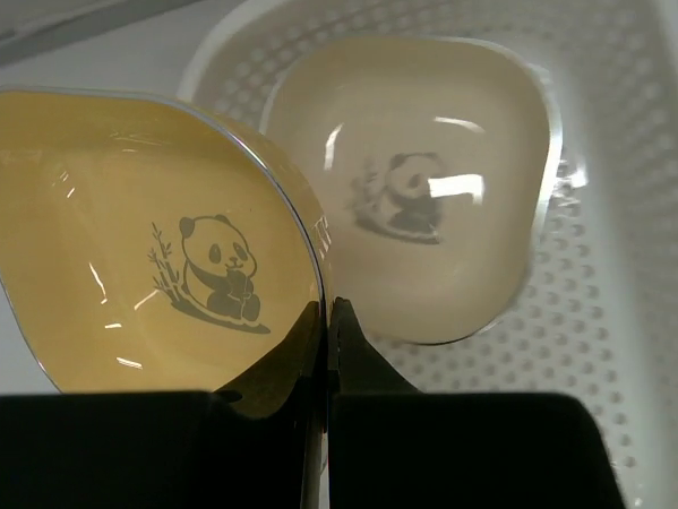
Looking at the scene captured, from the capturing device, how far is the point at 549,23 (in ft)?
0.76

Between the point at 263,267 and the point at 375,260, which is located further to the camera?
the point at 375,260

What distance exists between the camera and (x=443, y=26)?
24.9cm

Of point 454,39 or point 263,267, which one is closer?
point 263,267

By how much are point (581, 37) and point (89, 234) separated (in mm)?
253

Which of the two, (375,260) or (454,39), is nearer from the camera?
(454,39)

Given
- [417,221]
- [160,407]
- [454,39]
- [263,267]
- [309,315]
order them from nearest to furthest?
1. [160,407]
2. [309,315]
3. [263,267]
4. [454,39]
5. [417,221]

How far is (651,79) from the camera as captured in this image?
0.19 meters

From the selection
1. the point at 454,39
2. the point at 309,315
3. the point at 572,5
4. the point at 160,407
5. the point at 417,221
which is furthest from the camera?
the point at 417,221

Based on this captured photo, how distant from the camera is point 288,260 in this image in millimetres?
165

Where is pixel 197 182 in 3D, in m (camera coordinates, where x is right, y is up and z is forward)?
(-0.053, 0.027, 0.170)

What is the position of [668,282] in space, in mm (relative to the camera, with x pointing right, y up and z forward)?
(156, -13, 207)

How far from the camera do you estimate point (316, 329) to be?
0.374 feet

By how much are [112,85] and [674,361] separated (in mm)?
427

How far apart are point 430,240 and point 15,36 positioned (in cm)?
42.4

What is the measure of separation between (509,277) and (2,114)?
24.8 cm

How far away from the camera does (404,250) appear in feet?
0.92

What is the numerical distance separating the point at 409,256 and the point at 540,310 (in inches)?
3.27

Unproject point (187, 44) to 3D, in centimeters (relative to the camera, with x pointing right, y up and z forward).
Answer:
(-11.7, 16.3, 34.5)

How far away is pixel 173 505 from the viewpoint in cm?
2.9

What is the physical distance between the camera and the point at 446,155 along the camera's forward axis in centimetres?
27.4

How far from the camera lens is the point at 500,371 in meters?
0.26

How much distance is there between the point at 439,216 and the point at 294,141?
0.10 metres
